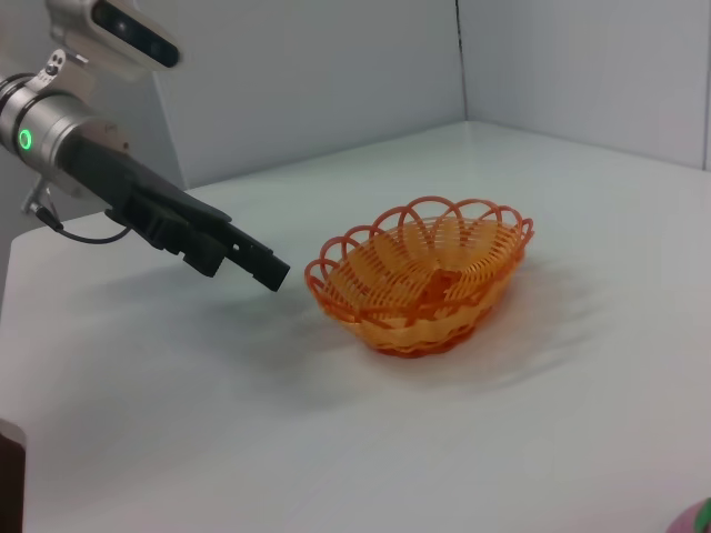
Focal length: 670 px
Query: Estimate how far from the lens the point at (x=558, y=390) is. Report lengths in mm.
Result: 344
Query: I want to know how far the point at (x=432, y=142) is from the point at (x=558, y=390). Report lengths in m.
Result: 0.56
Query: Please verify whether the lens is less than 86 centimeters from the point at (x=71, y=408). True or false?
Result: True
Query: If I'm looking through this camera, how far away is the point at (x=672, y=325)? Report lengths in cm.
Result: 38
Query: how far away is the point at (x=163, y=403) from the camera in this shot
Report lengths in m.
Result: 0.39
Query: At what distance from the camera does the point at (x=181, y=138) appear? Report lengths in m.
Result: 0.82
